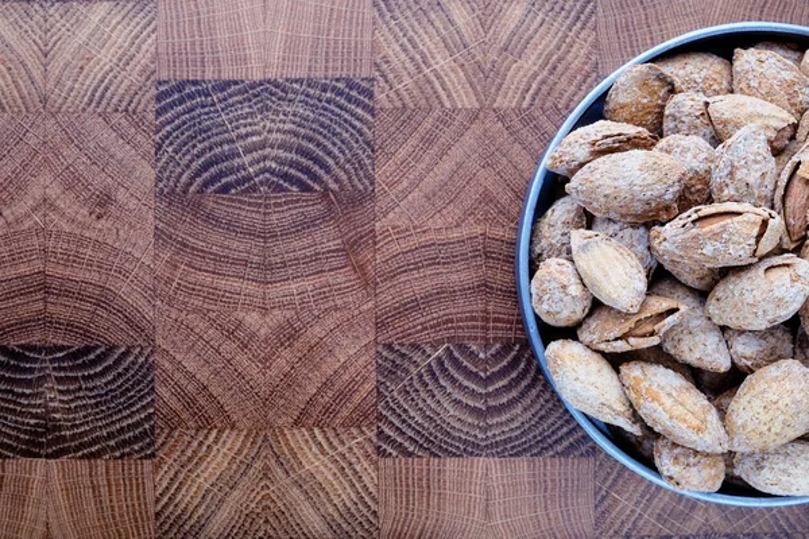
Question: Please estimate the real-world length of the wooden block at column 264, row 135, taking its longest visible dimension. Use a full sentence.
Answer: The real-world length of the wooden block at column 264, row 135 comes to approximately 53 mm.

Question: What depth does the camera see the almond in shell at column 673, row 407 at? Use a full sentence.
Answer: In this image, the depth of the almond in shell at column 673, row 407 is roughly 244 mm.

Question: Can you estimate how long the almond in shell at column 673, row 407 is? Use a full sentence.
Answer: Measured along its longest side, the almond in shell at column 673, row 407 is about 28 mm.

